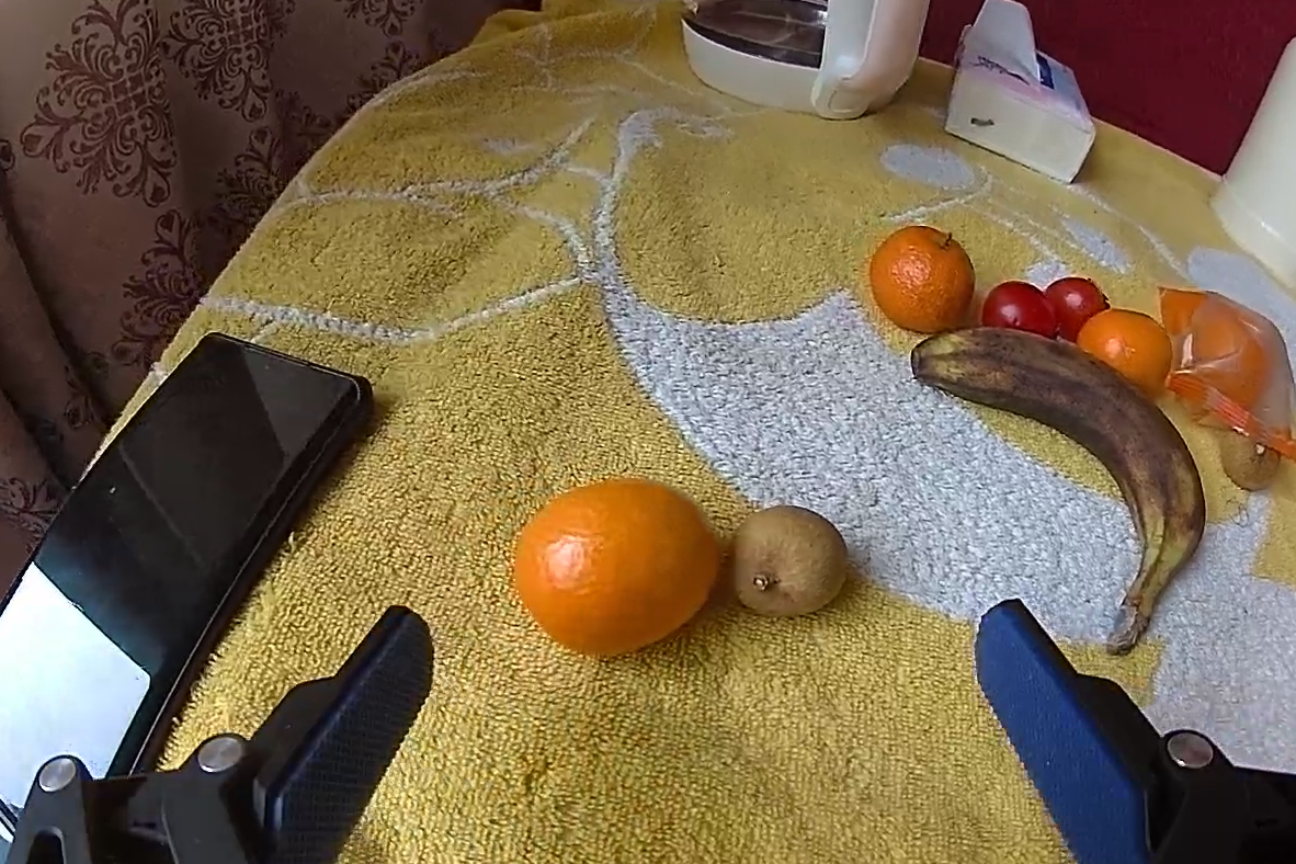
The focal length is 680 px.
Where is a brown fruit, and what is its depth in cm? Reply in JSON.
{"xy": [791, 556], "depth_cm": 14.8}
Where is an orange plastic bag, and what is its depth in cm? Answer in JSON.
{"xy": [1229, 353], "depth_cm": 20.4}
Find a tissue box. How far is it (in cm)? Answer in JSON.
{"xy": [1015, 101], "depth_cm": 34.4}
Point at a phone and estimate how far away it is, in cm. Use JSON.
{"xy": [150, 552], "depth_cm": 12.8}
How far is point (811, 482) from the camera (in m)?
0.190
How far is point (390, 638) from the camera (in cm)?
9.5
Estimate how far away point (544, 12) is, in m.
0.377
